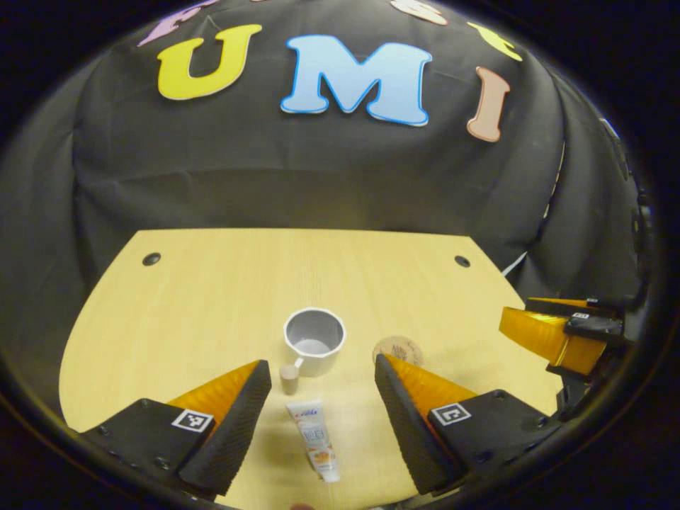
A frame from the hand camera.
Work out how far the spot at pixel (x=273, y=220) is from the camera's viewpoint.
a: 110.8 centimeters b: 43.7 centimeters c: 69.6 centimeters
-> c: 69.6 centimeters
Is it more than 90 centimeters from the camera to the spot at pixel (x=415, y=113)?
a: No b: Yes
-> a: No
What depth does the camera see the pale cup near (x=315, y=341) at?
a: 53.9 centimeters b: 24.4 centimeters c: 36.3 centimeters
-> c: 36.3 centimeters
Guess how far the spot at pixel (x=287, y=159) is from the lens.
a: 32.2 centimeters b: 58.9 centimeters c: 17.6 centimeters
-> b: 58.9 centimeters
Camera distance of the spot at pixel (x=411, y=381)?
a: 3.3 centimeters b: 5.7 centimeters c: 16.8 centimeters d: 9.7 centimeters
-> d: 9.7 centimeters
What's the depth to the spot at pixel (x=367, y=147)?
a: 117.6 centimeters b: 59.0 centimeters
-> b: 59.0 centimeters
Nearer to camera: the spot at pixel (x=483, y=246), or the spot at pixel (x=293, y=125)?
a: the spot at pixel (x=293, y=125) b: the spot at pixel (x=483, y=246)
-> a: the spot at pixel (x=293, y=125)
